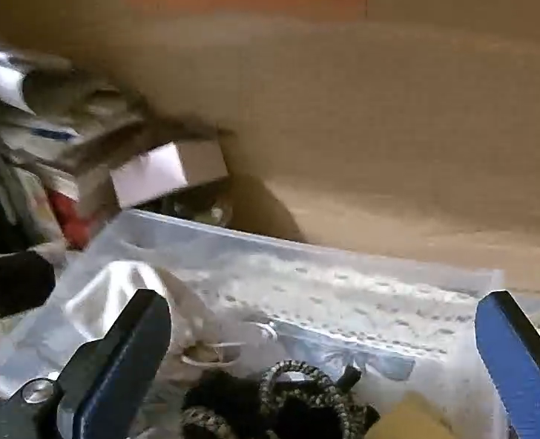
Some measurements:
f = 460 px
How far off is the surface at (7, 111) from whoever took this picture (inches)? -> 13.1
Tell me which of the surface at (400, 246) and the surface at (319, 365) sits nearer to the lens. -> surface at (319, 365)
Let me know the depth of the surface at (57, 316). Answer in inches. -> 9.9
